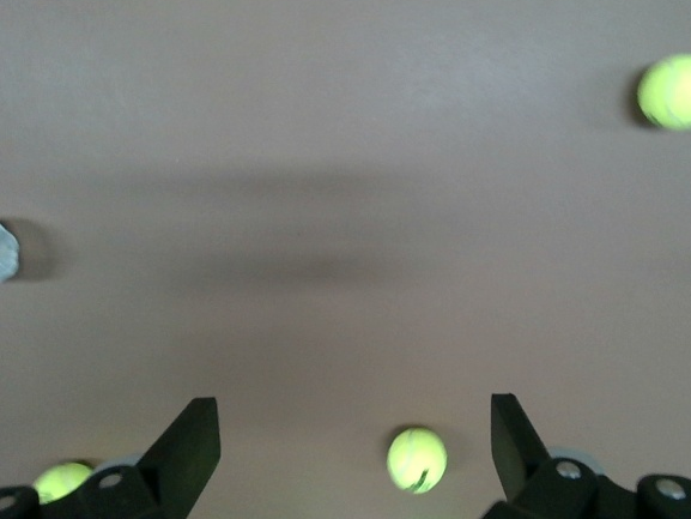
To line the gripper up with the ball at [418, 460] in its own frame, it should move 0.051m to the right and 0.238m down.
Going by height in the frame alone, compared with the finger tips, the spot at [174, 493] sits lower.
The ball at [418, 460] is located 0.411m from the end effector's fingertips.
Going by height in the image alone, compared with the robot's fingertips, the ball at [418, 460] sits lower.
